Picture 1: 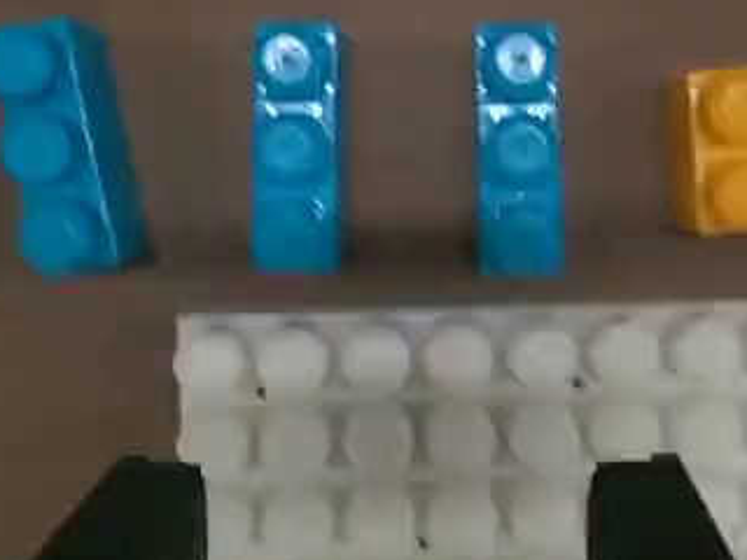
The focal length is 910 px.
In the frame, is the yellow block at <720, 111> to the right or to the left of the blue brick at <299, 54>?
Right.
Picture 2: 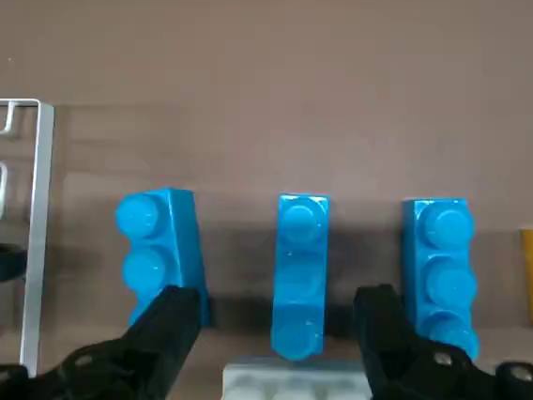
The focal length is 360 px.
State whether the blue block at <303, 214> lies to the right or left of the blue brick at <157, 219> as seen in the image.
Right.
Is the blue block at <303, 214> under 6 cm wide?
Yes.
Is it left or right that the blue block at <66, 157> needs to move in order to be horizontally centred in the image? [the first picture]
Right.
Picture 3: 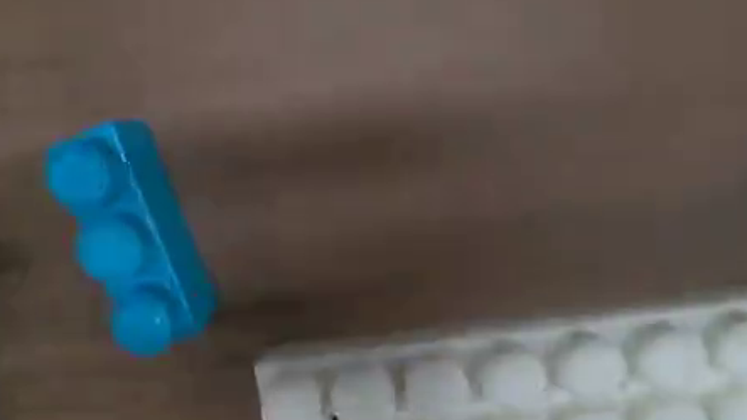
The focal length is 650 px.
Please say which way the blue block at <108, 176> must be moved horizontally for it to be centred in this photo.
Right.
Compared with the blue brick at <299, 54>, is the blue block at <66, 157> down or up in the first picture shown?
Down.
